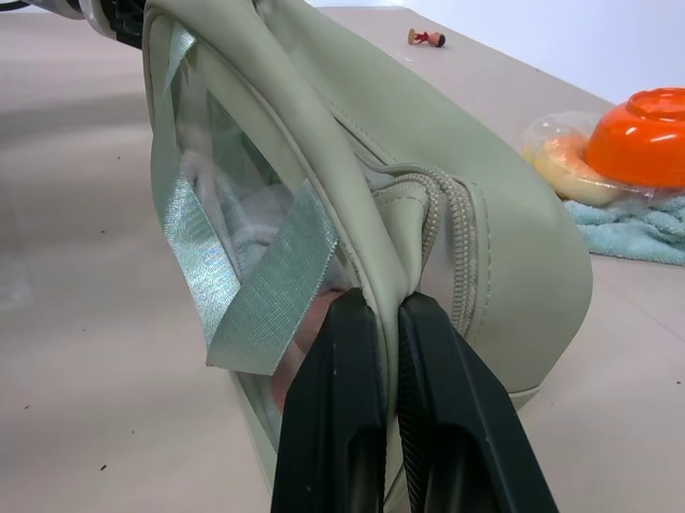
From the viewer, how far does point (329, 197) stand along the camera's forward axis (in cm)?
9.2

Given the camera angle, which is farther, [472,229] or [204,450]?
[204,450]

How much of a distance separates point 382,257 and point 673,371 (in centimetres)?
28.2

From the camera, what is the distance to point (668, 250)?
0.343 metres

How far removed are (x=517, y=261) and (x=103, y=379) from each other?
0.694 ft

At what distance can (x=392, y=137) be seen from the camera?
13.7 centimetres

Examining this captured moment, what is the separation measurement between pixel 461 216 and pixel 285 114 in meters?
0.049

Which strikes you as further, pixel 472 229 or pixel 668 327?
pixel 668 327

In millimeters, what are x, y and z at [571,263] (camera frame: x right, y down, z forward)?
(61, 2, 109)

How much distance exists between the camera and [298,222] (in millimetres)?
101

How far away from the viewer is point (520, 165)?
0.117 m

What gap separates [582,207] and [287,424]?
1.208 ft

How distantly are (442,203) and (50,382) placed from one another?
22.1cm

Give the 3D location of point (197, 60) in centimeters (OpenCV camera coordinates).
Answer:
(-4.9, -6.9, 14.6)

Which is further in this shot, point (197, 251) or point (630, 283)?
point (630, 283)

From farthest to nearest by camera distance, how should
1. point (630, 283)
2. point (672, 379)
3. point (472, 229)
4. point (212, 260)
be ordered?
1. point (630, 283)
2. point (672, 379)
3. point (212, 260)
4. point (472, 229)

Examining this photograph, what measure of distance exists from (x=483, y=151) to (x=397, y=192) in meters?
0.037

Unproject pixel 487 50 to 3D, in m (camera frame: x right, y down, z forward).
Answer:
(0.258, -0.353, 0.715)

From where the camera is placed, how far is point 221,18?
0.121 metres

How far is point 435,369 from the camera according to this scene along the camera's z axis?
0.221 feet

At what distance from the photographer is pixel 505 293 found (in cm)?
10.3

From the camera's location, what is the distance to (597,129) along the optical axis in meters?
0.360

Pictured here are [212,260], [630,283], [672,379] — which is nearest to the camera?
[212,260]
